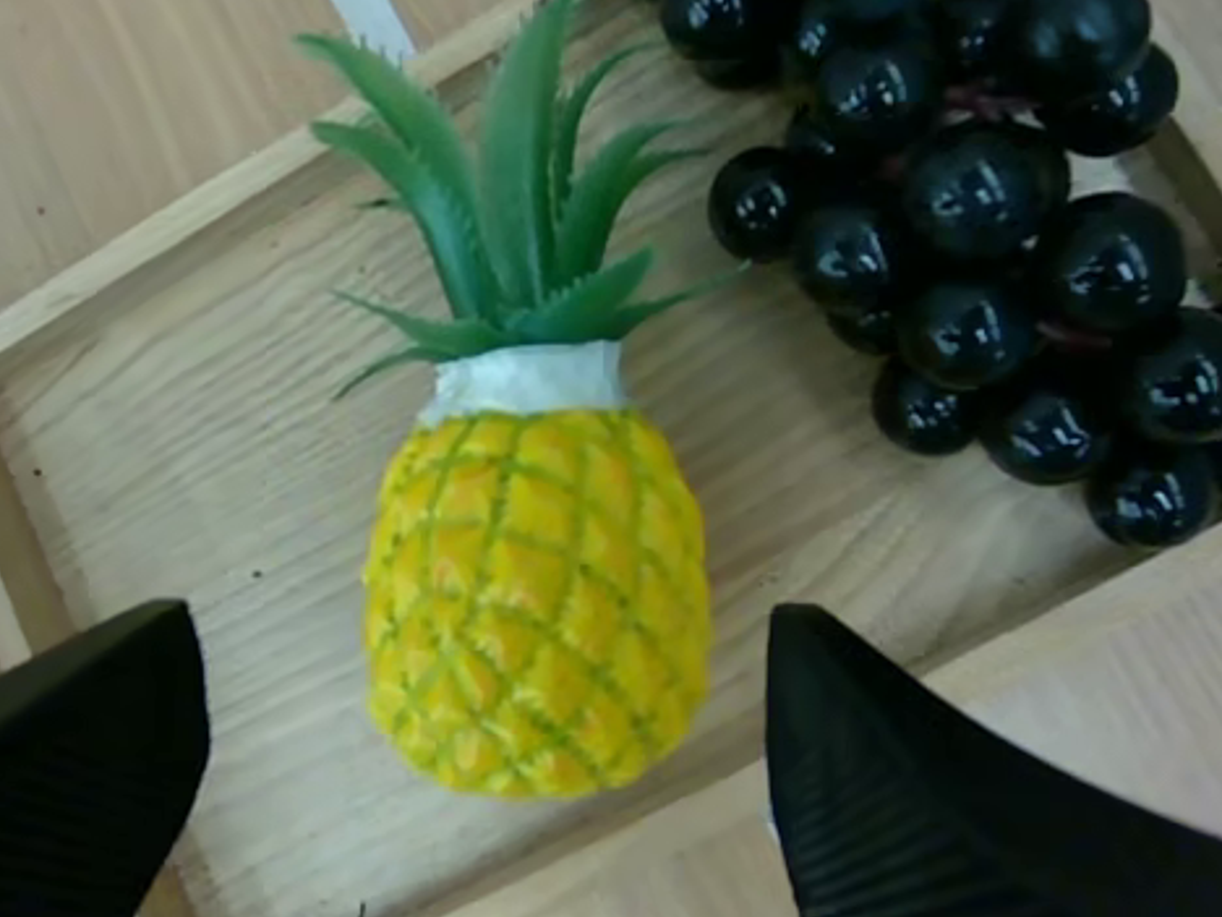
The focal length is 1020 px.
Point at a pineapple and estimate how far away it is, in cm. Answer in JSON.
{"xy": [533, 573], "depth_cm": 15.0}
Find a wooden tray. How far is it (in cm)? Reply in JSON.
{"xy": [134, 440], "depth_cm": 22.7}
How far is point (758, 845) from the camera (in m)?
0.203
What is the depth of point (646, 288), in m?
0.209
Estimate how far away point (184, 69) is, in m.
0.244
